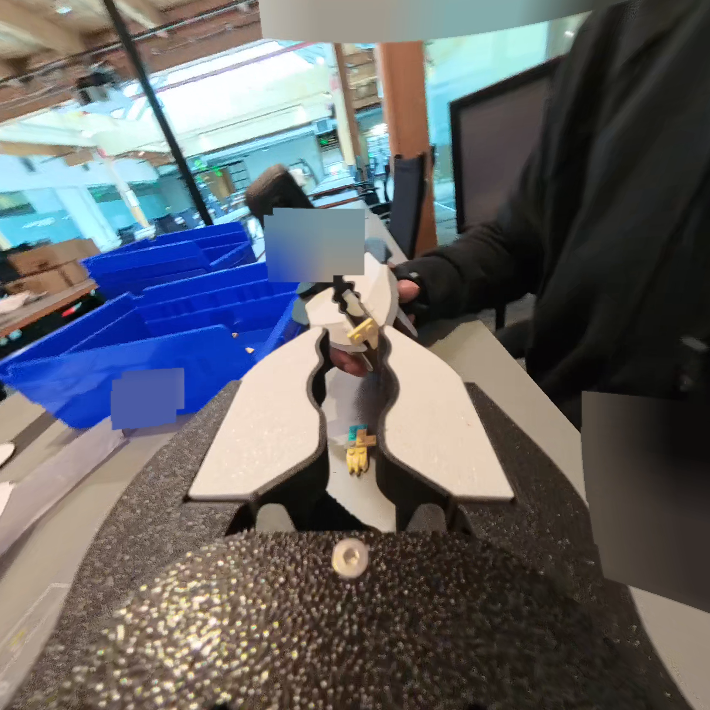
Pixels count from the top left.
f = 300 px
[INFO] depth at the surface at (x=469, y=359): 30.6 centimeters.
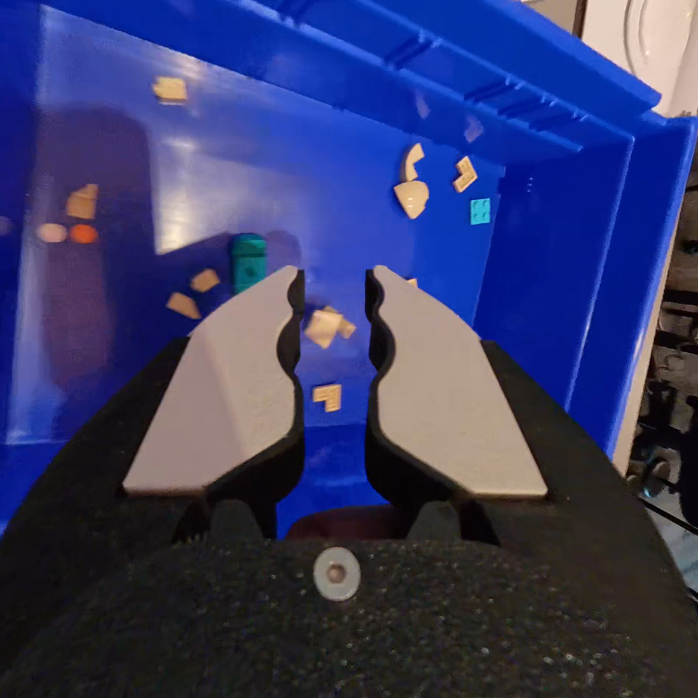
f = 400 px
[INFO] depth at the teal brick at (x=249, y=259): 19.1 centimeters.
